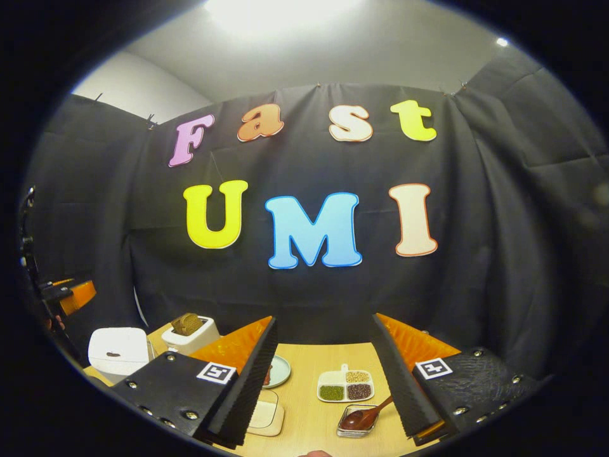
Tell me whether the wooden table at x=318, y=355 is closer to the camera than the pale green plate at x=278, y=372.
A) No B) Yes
A
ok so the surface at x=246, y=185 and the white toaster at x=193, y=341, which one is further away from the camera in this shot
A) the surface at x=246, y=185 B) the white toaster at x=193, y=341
A
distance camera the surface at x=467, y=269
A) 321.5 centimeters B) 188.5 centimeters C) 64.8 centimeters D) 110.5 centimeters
C
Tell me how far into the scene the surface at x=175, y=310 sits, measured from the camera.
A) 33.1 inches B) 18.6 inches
A
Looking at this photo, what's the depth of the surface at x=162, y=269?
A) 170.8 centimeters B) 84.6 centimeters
B
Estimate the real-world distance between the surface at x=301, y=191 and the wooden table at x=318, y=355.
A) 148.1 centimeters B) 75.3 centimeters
B
